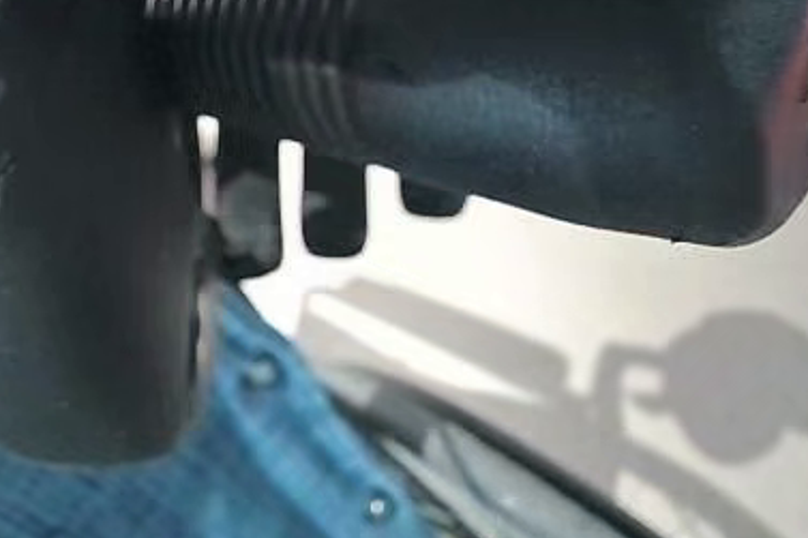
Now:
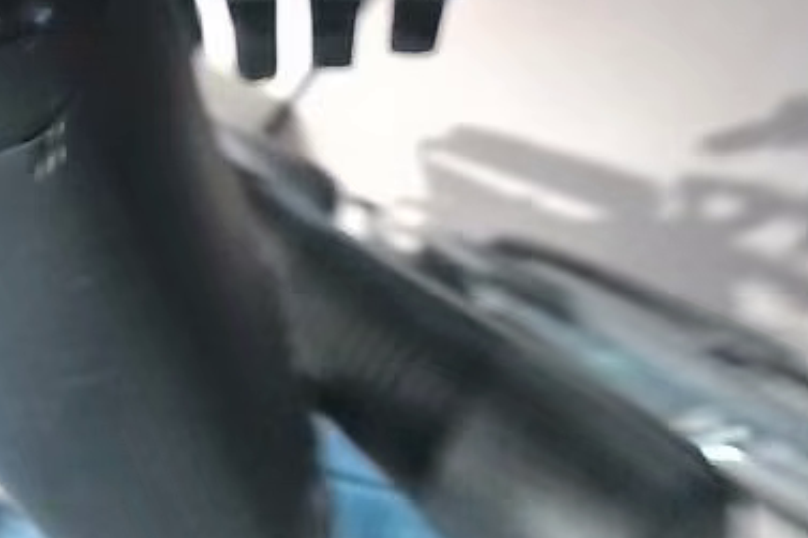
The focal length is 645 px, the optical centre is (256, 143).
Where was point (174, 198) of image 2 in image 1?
on the gripper
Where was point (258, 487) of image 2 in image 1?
on the gripper
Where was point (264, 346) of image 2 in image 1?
on the gripper
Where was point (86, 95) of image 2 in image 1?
on the gripper
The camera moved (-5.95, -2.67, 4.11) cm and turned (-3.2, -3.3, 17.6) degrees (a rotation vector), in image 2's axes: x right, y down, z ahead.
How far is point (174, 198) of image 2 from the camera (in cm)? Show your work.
Same point in image 1: it moves with the camera, so can't triangulate
Estimated depth ~ 8.4 cm
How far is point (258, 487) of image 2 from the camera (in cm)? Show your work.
Same point in image 1: it moves with the camera, so can't triangulate
Estimated depth ~ 10.4 cm
